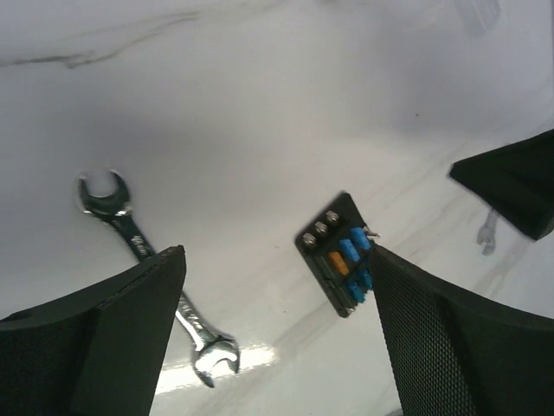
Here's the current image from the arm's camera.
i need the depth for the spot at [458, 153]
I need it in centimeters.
40.3 cm

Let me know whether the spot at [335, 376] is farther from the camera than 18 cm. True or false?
true

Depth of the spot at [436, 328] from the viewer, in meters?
0.086 m

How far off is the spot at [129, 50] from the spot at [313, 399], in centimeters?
28.5 cm

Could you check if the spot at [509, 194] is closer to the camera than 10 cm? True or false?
false

